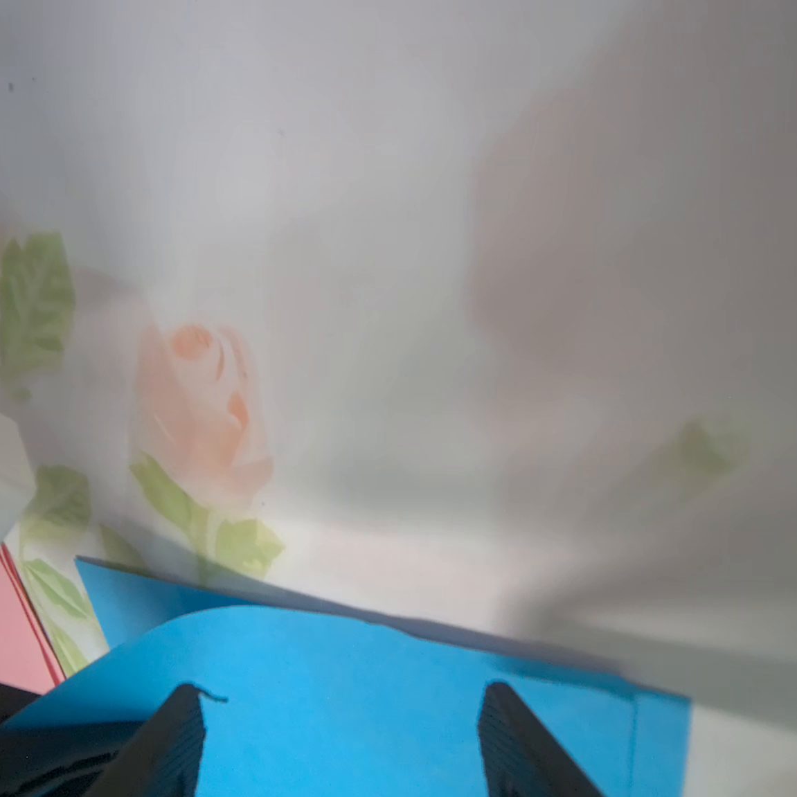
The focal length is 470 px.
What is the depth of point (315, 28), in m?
0.075
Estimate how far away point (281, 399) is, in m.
0.106
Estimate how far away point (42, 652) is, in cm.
22.4
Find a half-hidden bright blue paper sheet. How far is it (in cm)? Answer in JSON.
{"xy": [341, 737], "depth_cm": 14.2}
